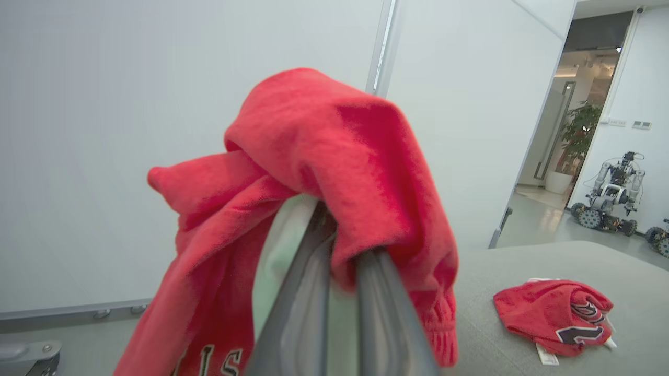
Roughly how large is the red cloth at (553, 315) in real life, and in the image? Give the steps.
Physical size ≈ 11.7 cm
Opposite edges: (553, 280), (553, 353)
Size in the image = 353 − 280 = 73 px
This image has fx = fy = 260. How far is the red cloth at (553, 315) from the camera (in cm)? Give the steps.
Depth = focal length × physical size ÷ size in the image = 260 × 11.7 ÷ 73 = 41.7 cm
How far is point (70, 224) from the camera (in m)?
0.550
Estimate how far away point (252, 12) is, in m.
0.597
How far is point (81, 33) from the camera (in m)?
0.468
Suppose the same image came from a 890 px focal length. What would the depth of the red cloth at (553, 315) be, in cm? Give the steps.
Depth = focal length × physical size ÷ size in the image = 890 × 11.7 ÷ 73 = 142.6 cm
